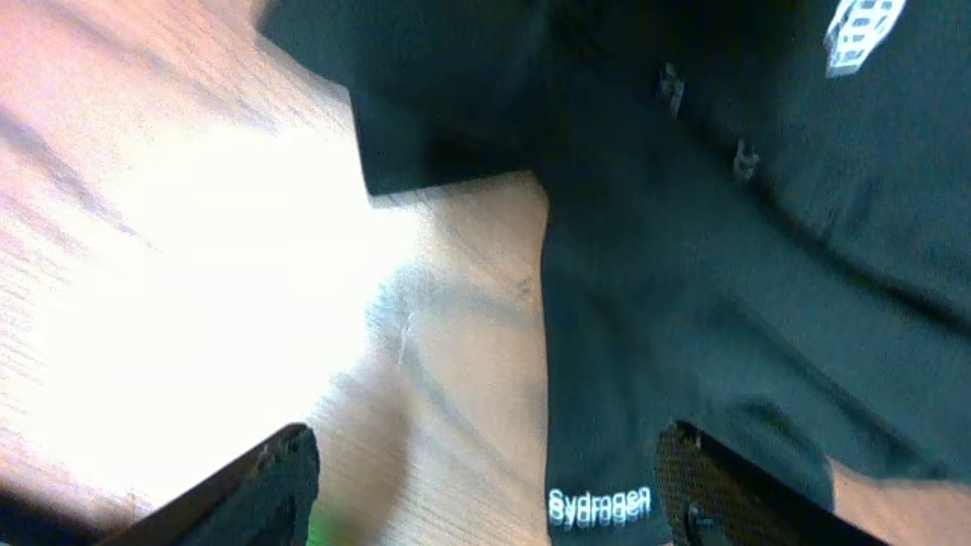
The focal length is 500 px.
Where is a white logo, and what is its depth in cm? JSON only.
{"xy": [587, 510], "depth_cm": 25.3}
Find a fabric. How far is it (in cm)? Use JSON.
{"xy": [756, 287], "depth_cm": 22.3}
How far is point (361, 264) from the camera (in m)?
0.20
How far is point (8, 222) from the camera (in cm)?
18.2
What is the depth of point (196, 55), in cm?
17.1
